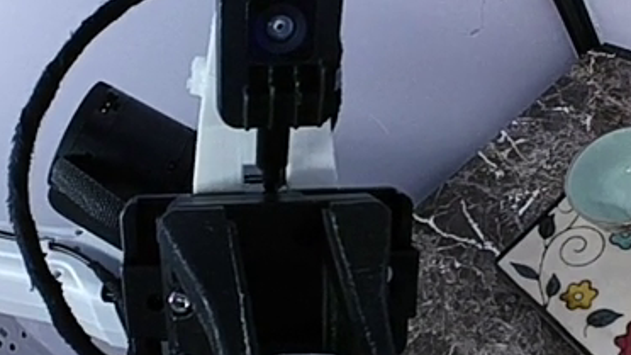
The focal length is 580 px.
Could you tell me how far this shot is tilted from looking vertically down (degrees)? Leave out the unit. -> 60
